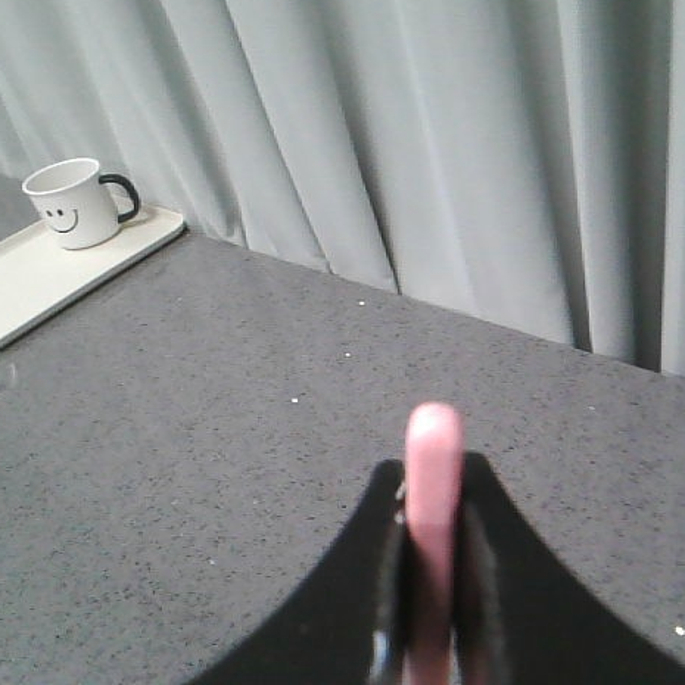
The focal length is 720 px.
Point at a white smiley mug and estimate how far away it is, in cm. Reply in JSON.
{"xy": [71, 199], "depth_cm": 87.7}
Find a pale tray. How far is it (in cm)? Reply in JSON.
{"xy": [25, 279], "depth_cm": 88.3}
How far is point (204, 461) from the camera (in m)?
0.600
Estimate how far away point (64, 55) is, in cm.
87.2
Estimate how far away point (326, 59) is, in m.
0.617
